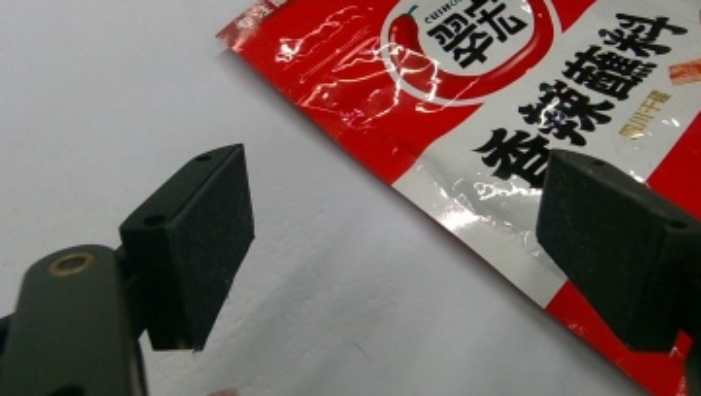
<question>Say whether the spot at (x=354, y=16) is located less than 10 cm from the camera that shot this. Return a boolean.</question>
<answer>False</answer>
<question>Of the spot at (x=397, y=268) and the spot at (x=408, y=68), which sits deeper in the scene?</question>
<answer>spot at (x=408, y=68)</answer>
<question>At what distance from the camera does the spot at (x=301, y=243) appear (cm)?</question>
<answer>13.4</answer>
<question>Estimate how far from the lens the spot at (x=47, y=237) is. In cm, please.</question>
<answer>14.0</answer>
<question>So how far away from us is the spot at (x=202, y=74) in this picture (cm)?</question>
<answer>17.4</answer>
